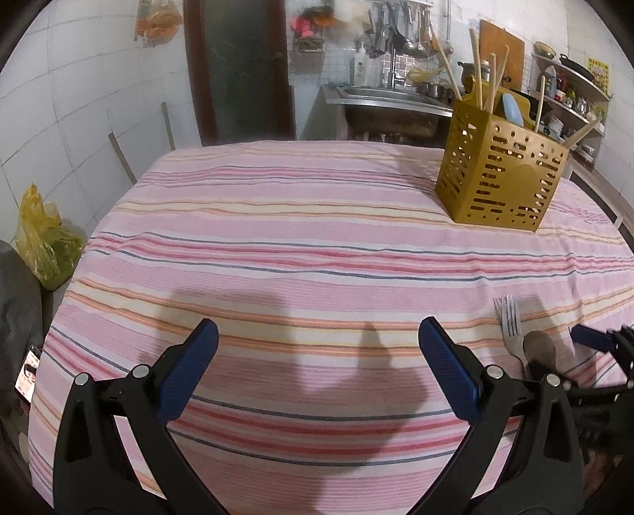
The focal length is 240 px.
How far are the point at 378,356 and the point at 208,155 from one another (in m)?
0.385

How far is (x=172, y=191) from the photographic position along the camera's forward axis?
0.913ft

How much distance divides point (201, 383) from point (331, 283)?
0.117 metres

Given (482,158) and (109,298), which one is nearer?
(109,298)

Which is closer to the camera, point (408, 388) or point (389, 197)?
point (408, 388)

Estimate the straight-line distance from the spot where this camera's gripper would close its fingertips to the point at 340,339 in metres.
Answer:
0.033

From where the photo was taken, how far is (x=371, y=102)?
79.1 cm

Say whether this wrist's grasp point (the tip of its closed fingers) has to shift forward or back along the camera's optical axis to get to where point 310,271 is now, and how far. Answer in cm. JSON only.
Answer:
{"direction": "forward", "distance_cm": 5.9}

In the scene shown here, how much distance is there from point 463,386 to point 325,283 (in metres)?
0.129

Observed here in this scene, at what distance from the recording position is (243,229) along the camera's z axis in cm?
22.4

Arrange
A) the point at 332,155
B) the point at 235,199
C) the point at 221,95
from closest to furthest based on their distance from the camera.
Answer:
the point at 235,199
the point at 332,155
the point at 221,95

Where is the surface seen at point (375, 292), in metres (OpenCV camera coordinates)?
(0.044, 0.030, 0.176)

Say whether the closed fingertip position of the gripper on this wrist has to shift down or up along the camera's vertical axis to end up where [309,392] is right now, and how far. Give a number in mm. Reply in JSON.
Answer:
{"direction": "down", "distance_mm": 46}

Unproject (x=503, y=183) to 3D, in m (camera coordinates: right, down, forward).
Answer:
(0.201, -0.074, 0.201)

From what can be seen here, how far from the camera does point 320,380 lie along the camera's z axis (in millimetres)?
131

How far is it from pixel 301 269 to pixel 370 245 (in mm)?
64

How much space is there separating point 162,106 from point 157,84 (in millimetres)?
169

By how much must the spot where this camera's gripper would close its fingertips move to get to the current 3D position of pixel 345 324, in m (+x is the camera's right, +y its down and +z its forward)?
(0.019, 0.013, 0.027)

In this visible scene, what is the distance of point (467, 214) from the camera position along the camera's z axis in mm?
237

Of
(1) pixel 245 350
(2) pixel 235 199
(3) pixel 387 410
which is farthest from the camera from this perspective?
(2) pixel 235 199

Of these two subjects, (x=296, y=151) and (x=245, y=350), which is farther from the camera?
(x=296, y=151)

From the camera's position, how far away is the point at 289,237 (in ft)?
0.712

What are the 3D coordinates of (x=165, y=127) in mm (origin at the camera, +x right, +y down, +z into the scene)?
(-1021, -840, 1262)

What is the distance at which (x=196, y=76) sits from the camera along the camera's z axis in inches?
43.39

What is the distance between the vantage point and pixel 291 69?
1.127 metres

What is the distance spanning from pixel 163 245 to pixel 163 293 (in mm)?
61

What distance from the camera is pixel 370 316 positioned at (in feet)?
0.533
